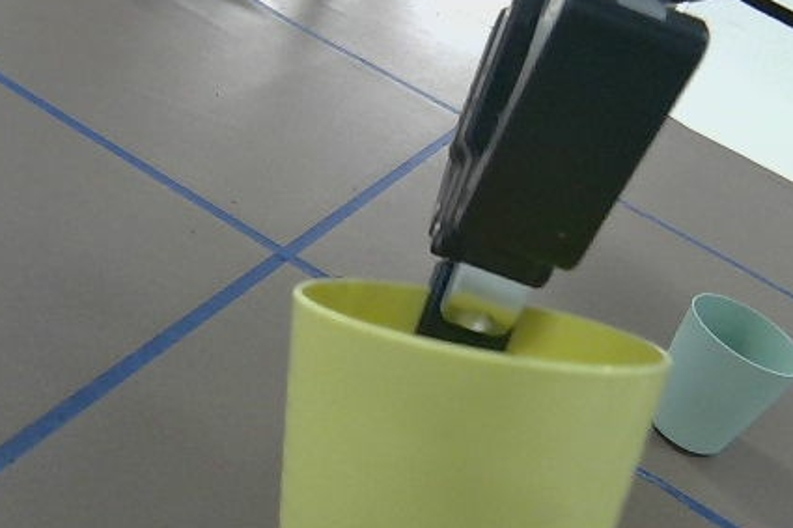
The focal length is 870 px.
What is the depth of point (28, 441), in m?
0.383
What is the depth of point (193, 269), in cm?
53.0
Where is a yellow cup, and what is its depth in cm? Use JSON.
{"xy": [459, 474], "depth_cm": 15.0}
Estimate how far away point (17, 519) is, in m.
0.350
